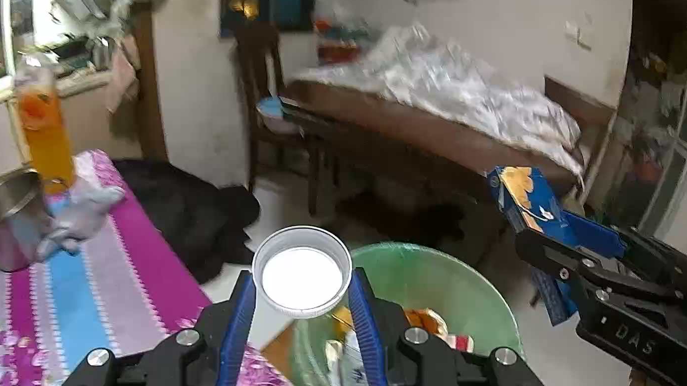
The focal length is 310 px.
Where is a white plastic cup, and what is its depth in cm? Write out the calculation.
Location: (301, 278)
Edges: (290, 317), (313, 226)
Size in the image = sqrt((313 - 290)**2 + (317 - 226)**2) = 94 px
True size ~ 4.1 cm
Depth = focal length * true size / size in the image = 310 * 4.1 / 94 = 13.5 cm
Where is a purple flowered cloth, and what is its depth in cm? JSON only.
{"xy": [100, 301], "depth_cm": 27.1}
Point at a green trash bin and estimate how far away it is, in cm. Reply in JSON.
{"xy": [490, 301], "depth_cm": 30.9}
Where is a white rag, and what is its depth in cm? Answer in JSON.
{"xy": [85, 211], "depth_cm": 34.6}
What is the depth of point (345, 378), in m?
0.29
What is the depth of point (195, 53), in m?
1.29
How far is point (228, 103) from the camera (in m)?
1.57
